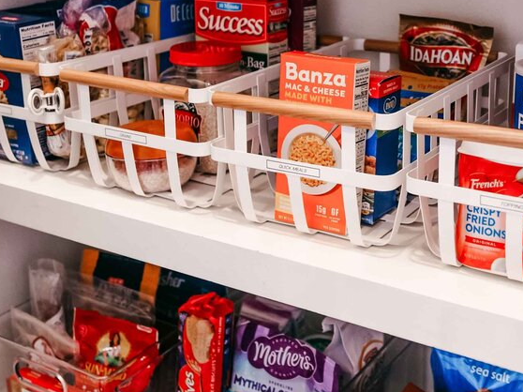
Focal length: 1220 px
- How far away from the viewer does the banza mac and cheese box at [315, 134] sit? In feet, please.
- 4.0 feet
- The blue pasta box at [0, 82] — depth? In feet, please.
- 4.7 feet
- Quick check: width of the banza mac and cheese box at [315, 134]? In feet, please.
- 0.3 feet
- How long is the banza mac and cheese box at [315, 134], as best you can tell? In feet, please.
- 0.6 feet
